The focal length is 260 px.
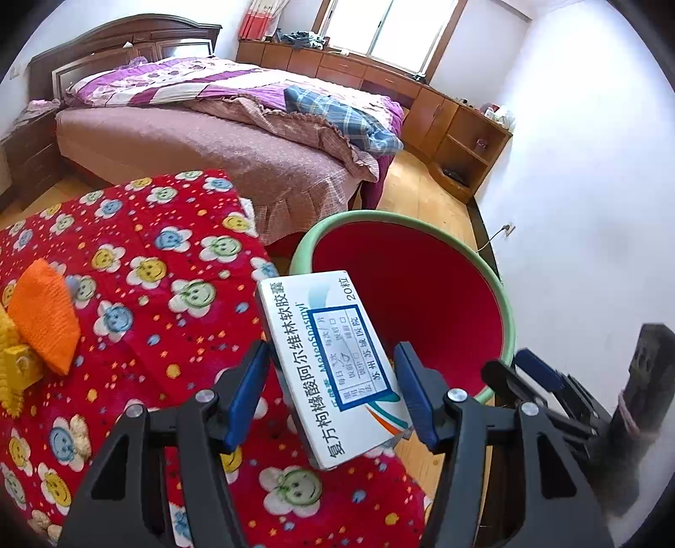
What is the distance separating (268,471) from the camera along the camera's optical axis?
0.120m

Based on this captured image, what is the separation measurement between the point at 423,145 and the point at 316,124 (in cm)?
228.2

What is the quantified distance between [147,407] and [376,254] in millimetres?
301

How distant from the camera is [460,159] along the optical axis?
2.104 meters

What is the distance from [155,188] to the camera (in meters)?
0.252

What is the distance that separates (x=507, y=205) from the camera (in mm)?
1375

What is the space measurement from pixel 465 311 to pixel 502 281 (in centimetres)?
116.7

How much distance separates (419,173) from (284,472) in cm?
248.5

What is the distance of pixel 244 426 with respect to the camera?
0.239 ft

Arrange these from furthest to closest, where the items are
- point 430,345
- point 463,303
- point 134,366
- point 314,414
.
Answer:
1. point 430,345
2. point 463,303
3. point 134,366
4. point 314,414

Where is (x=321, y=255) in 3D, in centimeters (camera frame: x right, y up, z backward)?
(-1.3, 2.3, -25.6)

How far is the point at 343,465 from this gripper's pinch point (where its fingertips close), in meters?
0.086

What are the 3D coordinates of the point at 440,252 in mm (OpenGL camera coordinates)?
(138, 34, -319)

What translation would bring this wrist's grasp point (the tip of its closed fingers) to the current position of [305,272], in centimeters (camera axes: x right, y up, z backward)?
(-2.2, 4.0, -6.6)

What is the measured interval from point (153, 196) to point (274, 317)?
0.258m

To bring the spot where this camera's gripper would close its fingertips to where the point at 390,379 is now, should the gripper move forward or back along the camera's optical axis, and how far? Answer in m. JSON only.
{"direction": "back", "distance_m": 0.022}

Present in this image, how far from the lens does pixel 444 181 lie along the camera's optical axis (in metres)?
2.092

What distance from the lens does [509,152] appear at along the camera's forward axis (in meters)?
1.496

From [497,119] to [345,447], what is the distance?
8.119ft

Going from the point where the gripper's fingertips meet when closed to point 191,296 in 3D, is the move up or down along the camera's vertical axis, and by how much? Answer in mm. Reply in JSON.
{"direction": "up", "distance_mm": 21}

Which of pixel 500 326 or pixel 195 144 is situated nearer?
pixel 500 326

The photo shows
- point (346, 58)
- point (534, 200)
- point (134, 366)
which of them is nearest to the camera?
point (134, 366)

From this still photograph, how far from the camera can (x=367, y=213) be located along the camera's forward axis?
11.57 inches

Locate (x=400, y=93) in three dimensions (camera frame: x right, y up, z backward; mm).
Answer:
(706, 1980, -2189)

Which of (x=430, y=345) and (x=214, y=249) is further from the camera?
(x=430, y=345)

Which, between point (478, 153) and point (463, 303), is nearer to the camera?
point (463, 303)

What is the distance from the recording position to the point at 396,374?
0.109 m
